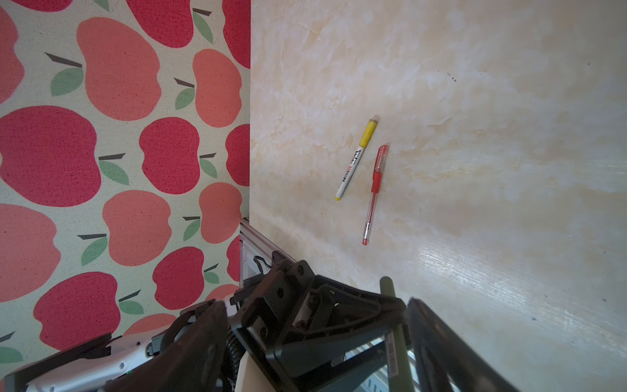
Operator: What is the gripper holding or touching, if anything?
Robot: A green stick-like object
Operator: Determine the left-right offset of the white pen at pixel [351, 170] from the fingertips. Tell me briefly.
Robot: From here, 2.4 inches right.
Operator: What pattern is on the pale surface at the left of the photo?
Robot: It has a pattern of red and pinkish apples with green leaves.
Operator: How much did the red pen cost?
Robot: Can't tell from the photo
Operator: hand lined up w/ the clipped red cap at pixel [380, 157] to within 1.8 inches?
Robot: No
